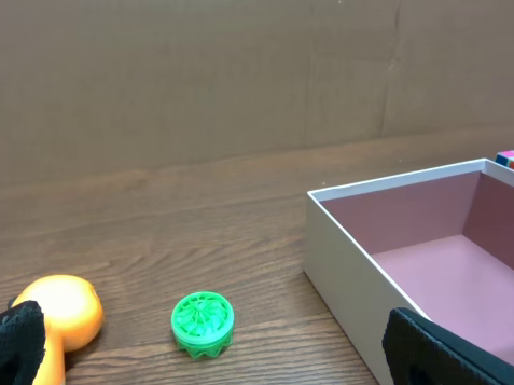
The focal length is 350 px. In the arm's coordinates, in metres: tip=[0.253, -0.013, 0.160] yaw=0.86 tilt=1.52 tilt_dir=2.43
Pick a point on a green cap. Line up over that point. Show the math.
Green cap: pixel (203, 325)
Spot straight below the gripper: below the picture
Gap right in the picture ≈ -0.021 m
Gap up in the picture ≈ 0.124 m
Picture right, in the arm's axes = (cos(yaw), sin(yaw)) = (cos(0.86), sin(0.86)) = (0.652, 0.758)
Picture up, in the arm's axes = (-sin(yaw), cos(yaw)) = (-0.758, 0.652)
Move = gap right × picture right + gap up × picture up = -0.021 × (0.652, 0.758) + 0.124 × (-0.758, 0.652) = (-0.108, 0.065) m
Goal = tip + move = (0.253, -0.013) + (-0.108, 0.065) = (0.145, 0.052) m
Distance to move = √((-0.108)² + 0.065²) = 0.126 m
Lined up before the move (within 0.02 m)? 0.126 ≥ 0.02, so no
